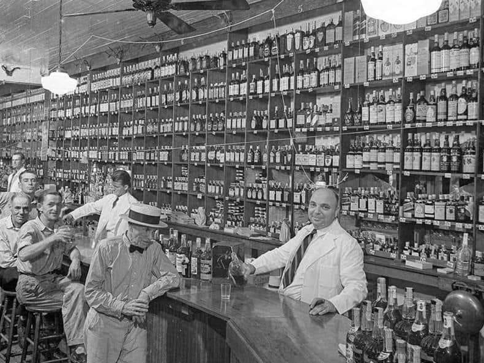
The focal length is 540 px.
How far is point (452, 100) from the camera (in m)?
4.633
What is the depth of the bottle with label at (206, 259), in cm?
372.3
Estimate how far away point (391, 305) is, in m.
2.426
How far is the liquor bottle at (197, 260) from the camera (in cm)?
377.9
